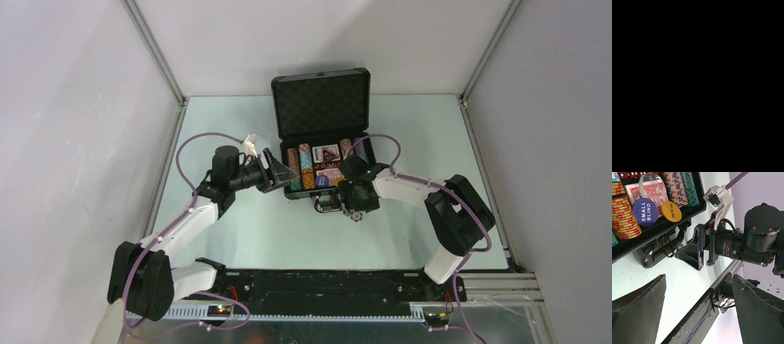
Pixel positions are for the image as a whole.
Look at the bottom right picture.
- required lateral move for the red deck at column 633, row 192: Left.
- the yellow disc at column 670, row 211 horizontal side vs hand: Left.
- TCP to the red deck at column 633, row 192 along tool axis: 16cm.
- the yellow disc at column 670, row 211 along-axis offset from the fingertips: 19cm.
